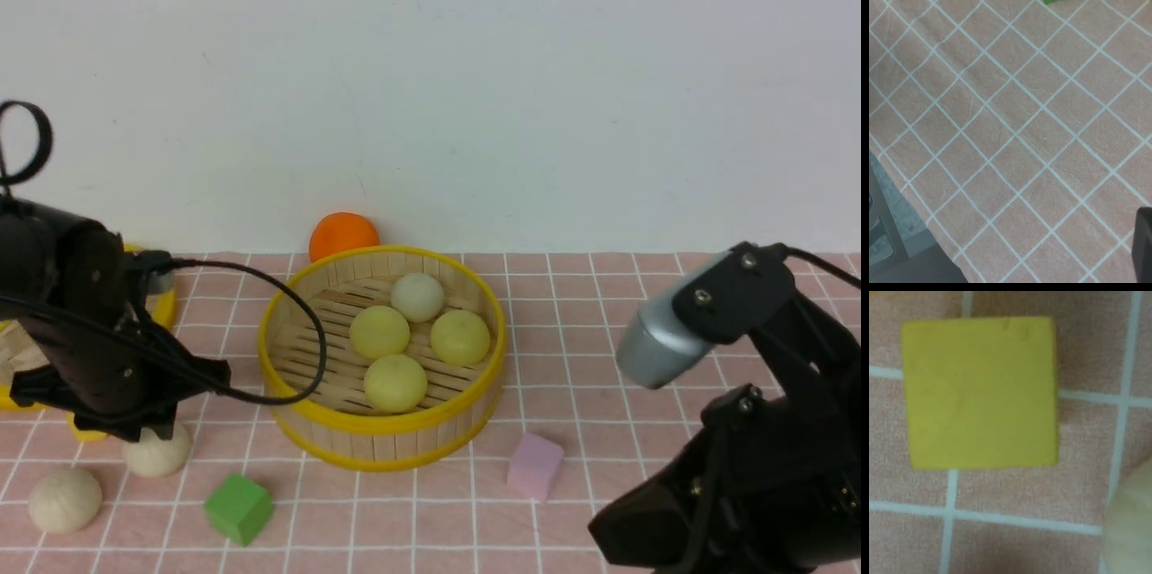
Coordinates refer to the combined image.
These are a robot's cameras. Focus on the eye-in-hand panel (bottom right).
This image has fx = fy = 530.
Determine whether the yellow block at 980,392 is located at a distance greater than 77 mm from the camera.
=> Yes
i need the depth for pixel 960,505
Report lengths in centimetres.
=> 14.5 cm, roughly.
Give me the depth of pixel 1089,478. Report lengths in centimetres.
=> It's about 13.9 cm away.
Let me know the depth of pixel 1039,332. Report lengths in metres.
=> Looks like 0.107 m.
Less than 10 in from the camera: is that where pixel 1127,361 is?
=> Yes
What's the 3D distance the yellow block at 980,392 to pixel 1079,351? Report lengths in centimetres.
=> Around 4.0 cm, point to point.
